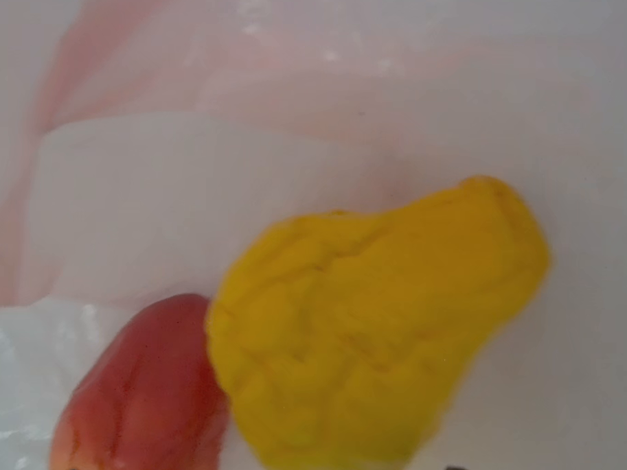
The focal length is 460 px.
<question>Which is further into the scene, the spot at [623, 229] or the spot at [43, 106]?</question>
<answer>the spot at [43, 106]</answer>
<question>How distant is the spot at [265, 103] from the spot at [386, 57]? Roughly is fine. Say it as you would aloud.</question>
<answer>four centimetres</answer>
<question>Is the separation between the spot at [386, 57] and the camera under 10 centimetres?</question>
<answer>no</answer>
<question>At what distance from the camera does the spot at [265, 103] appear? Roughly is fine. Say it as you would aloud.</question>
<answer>fifteen centimetres</answer>
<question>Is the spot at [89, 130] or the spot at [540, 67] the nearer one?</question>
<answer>the spot at [540, 67]</answer>
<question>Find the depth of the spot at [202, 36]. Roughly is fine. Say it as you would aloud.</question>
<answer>sixteen centimetres</answer>
